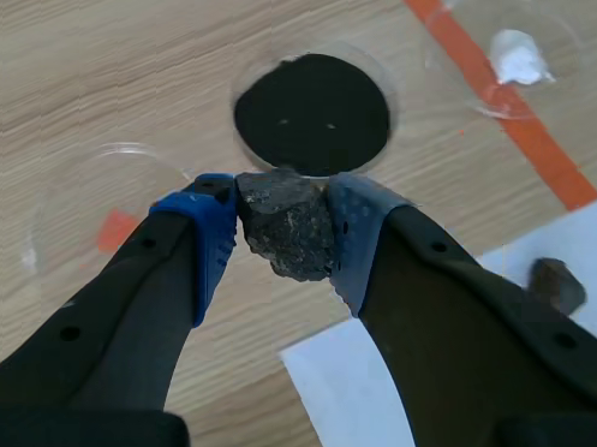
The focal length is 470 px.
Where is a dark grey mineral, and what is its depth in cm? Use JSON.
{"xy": [282, 208], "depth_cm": 14.1}
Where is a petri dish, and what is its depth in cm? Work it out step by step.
Position in the image: (97, 196)
Edges: (28, 270), (150, 148)
Size in the image = sqrt((150 - 28)**2 + (270 - 148)**2) = 173 px
Physical size ~ 8.6 cm
Depth = focal length * physical size / size in the image = 470 * 8.6 / 173 = 23.4 cm
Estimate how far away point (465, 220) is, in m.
0.23
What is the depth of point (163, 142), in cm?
25.3
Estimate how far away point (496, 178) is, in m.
0.24
